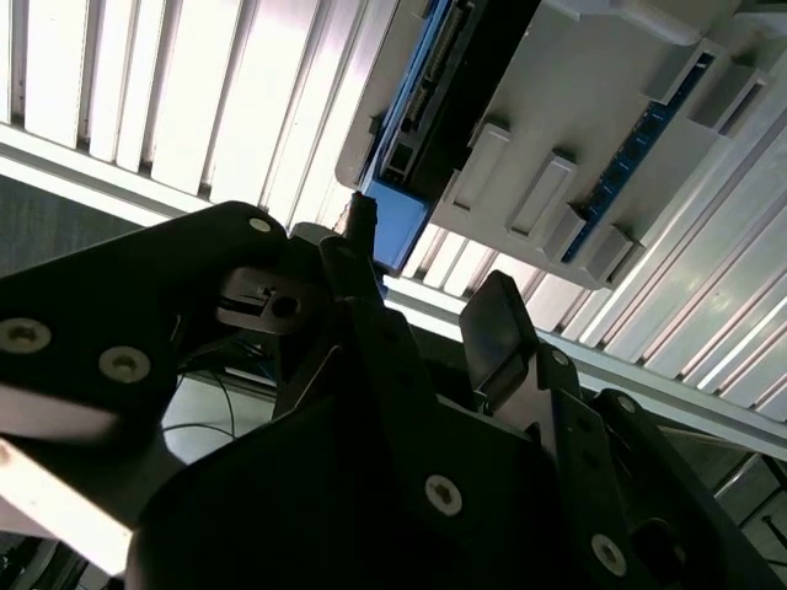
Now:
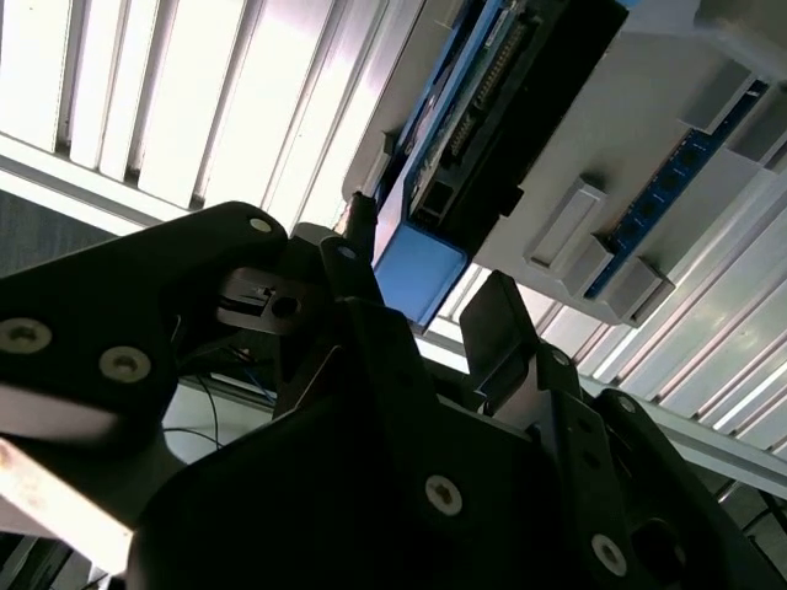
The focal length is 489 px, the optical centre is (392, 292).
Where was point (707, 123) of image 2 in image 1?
[662, 94]
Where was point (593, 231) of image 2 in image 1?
[568, 201]
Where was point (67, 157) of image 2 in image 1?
[86, 153]
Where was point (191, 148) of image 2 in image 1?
[197, 139]
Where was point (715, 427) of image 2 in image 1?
[698, 386]
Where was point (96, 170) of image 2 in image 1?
[113, 163]
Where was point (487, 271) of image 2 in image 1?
[473, 242]
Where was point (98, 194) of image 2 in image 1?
[116, 185]
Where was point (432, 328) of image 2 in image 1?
[425, 299]
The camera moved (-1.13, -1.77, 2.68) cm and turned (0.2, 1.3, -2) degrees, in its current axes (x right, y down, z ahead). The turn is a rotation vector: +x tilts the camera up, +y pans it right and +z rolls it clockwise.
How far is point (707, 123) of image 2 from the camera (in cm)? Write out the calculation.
In image 1: (662, 94)
Lens distortion: small
Corrected for the turn = (662, 94) rotated by (-0.2, -1.3, 2) degrees = (654, 108)
Disparity in x = 654 − 707 = -53 px
Pixels from centre = 654 − 392 = 262 px
Depth = (focal length × move right − pixels from centre × move ahead) ÷ disparity = (489 × (-1.13) − 262 × 2.68) ÷ (-53) = (-552.57 − 702.16) ÷ (-53) = -1254.73 ÷ (-53) = 23.7 cm
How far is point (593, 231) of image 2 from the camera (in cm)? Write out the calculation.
In image 1: (568, 201)
Lens distortion: small
Corrected for the turn = (568, 201) rotated by (-0.2, -1.3, 2) degrees = (558, 209)
Disparity in x = 558 − 593 = -35 px
Pixels from centre = 558 − 392 = 166 px
Depth = (focal length × move right − pixels from centre × move ahead) ÷ disparity = (489 × (-1.13) − 166 × 2.68) ÷ (-35) = (-552.57 − 444.88) ÷ (-35) = -997.45 ÷ (-35) = 28.5 cm
